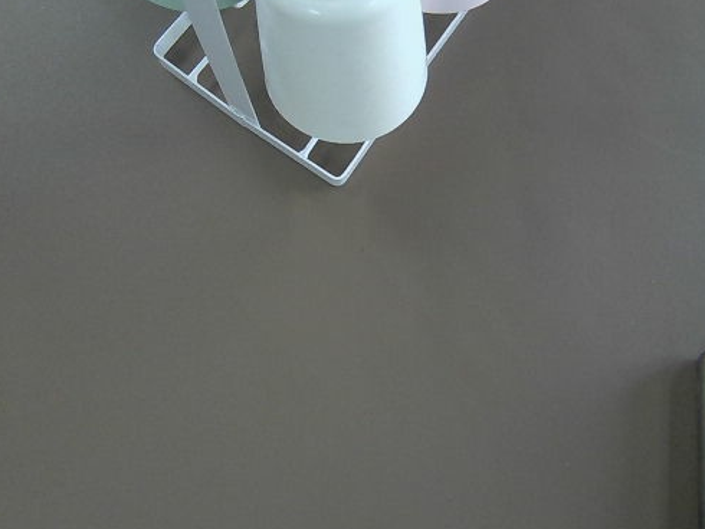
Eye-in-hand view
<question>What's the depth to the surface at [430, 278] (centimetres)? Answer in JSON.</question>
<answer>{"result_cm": 37.7}</answer>
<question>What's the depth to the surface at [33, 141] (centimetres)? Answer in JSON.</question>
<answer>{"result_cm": 38.7}</answer>
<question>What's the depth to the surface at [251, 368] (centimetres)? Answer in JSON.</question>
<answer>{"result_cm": 36.9}</answer>
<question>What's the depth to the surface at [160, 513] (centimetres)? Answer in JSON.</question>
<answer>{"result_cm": 35.8}</answer>
